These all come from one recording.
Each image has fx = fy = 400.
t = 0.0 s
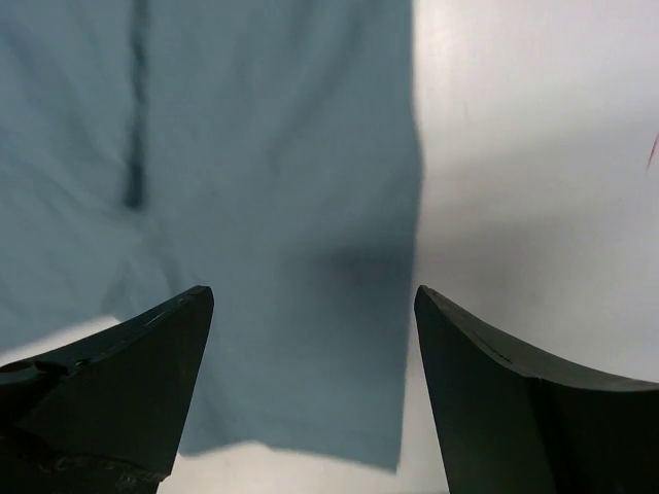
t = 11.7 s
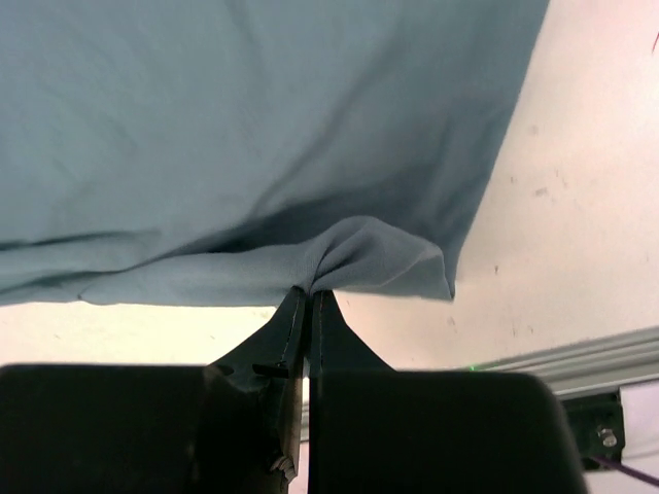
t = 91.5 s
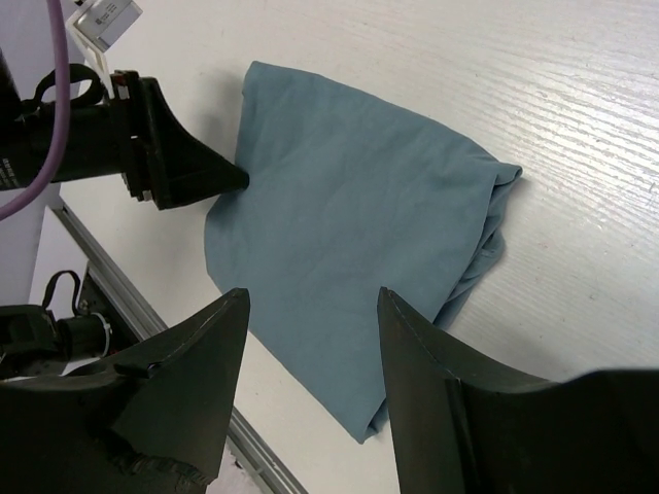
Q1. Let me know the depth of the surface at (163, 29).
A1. 49.3 centimeters

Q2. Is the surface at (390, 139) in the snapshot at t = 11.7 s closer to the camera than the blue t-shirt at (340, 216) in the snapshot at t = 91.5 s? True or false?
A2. true

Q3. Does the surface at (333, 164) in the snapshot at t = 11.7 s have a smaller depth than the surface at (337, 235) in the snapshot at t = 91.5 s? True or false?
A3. true

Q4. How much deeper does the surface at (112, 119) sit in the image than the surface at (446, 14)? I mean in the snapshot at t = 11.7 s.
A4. 4.2 centimeters

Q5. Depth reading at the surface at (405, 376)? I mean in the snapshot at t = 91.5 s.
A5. 9.9 centimeters

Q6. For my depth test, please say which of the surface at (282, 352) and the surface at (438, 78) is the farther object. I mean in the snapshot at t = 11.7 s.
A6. the surface at (438, 78)

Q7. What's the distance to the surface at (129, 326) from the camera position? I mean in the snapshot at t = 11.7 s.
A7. 30.9 centimeters

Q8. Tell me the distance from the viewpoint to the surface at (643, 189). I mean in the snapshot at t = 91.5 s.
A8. 22.0 centimeters

